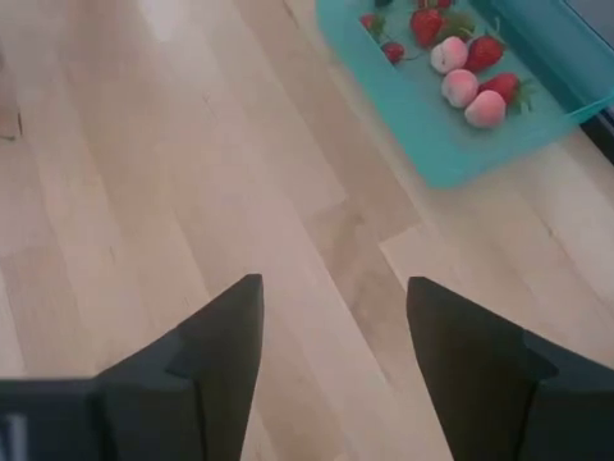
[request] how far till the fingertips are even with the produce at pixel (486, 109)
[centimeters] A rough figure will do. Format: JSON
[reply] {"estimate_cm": 29}
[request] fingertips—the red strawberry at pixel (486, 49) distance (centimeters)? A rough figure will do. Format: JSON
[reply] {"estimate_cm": 39}
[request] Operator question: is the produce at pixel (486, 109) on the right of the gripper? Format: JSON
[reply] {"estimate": true}
